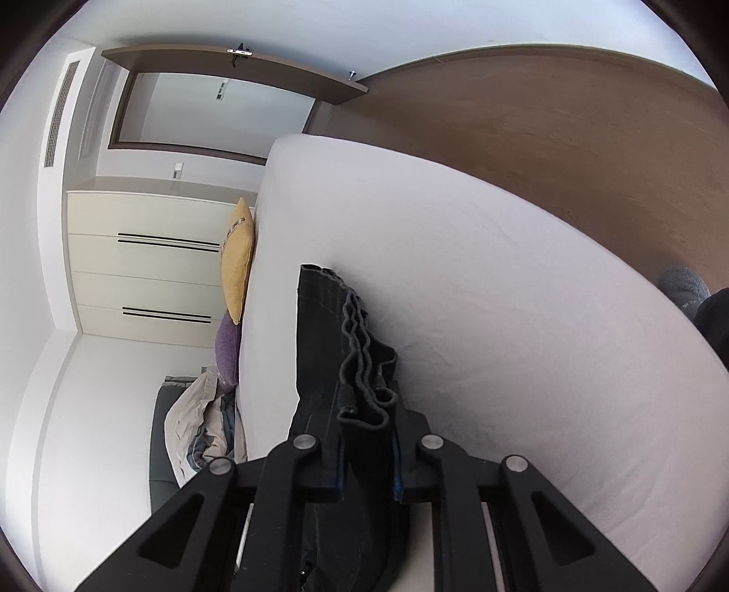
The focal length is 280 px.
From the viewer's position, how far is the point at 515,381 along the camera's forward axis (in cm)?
10.3

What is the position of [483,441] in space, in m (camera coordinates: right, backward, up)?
(0.056, -0.111, -0.057)

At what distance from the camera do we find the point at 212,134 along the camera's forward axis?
9.327ft

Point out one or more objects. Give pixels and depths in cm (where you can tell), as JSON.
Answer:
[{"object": "pants", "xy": [359, 355]}, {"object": "cream wardrobe", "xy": [146, 264], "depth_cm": 240.9}]

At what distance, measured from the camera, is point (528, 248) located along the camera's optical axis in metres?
0.103

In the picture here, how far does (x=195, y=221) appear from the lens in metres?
2.502

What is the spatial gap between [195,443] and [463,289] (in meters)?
1.385

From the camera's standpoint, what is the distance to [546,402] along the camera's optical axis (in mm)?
88

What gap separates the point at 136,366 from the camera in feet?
7.881

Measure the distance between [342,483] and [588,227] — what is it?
33.17 inches

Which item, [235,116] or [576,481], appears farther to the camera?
[235,116]

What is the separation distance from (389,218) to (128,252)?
3.353 m

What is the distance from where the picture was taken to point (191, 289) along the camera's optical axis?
2.835 m

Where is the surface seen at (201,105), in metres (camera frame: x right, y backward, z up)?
(-2.197, -2.567, 2.891)

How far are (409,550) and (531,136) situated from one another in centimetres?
110.7

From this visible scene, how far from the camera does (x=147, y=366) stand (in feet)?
8.193

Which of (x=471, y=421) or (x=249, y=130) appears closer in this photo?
(x=471, y=421)

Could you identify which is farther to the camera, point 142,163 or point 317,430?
point 142,163
